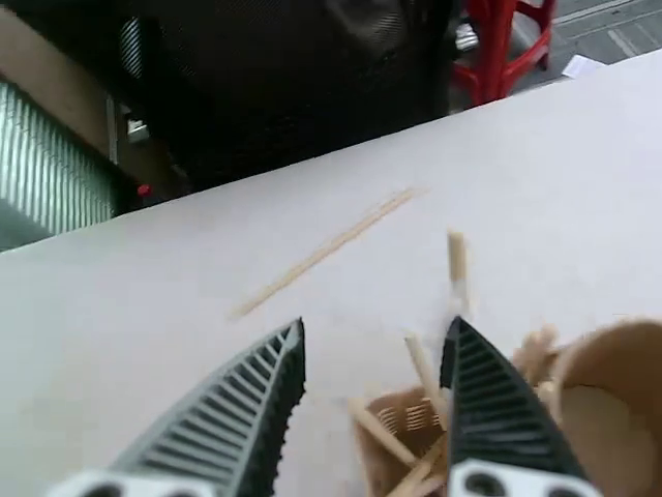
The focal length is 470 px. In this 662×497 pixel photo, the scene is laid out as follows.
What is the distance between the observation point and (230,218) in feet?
1.448

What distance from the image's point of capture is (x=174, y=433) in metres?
0.088

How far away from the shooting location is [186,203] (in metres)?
0.459

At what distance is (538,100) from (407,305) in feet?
0.816

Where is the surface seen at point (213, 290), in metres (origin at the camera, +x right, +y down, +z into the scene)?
(-0.103, 0.036, 0.408)

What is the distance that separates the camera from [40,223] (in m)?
0.872

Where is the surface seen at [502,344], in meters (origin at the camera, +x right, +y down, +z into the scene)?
(0.128, 0.071, 0.350)

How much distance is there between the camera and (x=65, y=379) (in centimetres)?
38.9

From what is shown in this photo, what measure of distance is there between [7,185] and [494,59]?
113.8cm

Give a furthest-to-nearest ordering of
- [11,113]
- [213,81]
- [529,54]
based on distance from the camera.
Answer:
[529,54]
[11,113]
[213,81]

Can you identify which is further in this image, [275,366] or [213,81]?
[213,81]

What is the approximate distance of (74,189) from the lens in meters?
0.990

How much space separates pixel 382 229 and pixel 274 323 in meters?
0.124

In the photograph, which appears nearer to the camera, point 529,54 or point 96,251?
point 96,251

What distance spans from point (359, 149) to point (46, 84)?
2.678 feet

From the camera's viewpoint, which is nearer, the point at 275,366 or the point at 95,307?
the point at 275,366

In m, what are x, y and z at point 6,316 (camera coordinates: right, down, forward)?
(-0.296, 0.061, 0.427)

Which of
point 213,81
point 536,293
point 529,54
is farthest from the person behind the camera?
point 529,54

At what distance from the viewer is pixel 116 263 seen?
1.431 ft

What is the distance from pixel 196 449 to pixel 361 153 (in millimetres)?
396

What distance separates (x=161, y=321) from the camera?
1.315 feet

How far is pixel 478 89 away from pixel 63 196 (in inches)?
42.70

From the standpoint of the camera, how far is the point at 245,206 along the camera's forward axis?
1.463 feet
